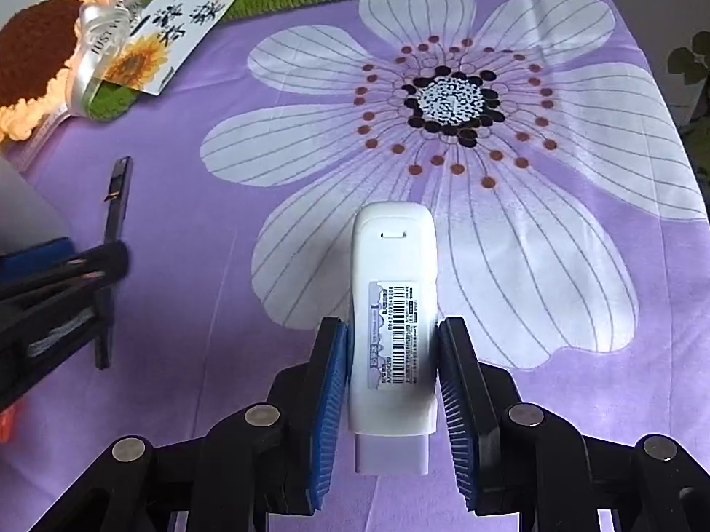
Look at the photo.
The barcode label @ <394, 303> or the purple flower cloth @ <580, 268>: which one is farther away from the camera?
The purple flower cloth
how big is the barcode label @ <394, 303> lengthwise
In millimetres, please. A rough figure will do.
29 mm
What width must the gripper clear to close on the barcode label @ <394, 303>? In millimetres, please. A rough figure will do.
13 mm
